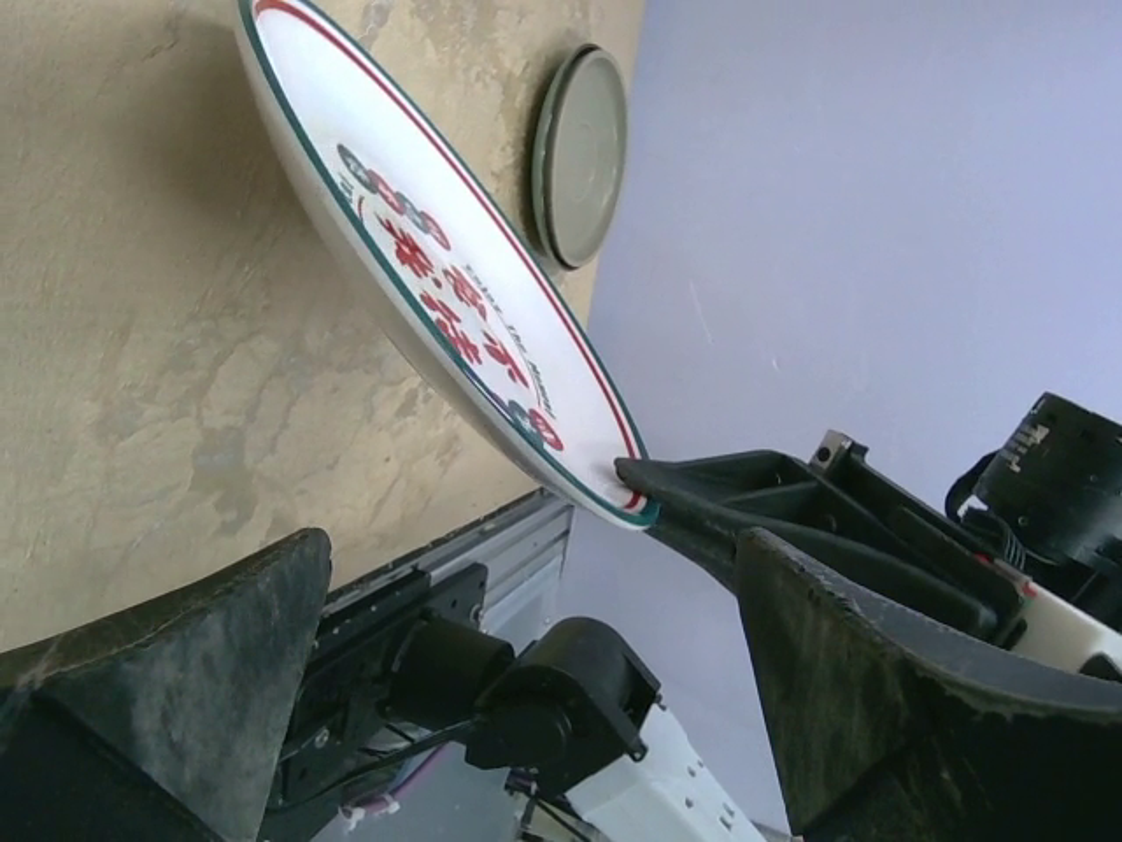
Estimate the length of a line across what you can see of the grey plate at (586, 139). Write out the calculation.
Actual span ≈ 14.4 cm
Edges: (572, 267), (596, 48)
Apparent span = sqrt((596 - 572)^2 + (267 - 48)^2) = 220 px
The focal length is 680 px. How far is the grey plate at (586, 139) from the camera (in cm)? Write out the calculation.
Distance = focal length * actual span / apparent span = 680 * 14.4 / 220 = 44.5 cm
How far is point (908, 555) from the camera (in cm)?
22.5
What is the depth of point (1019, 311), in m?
0.541
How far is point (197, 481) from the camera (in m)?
0.254
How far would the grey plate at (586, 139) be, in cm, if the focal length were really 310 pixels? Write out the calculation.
Distance = focal length * actual span / apparent span = 310 * 14.4 / 220 = 20.3 cm
